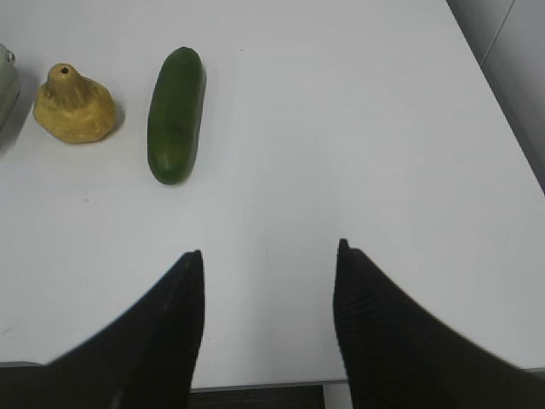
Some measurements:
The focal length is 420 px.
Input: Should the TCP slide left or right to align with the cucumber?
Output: left
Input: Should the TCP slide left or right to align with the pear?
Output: left
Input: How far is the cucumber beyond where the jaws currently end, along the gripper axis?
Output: 30.5 cm
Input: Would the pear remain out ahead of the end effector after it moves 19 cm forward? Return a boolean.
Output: true
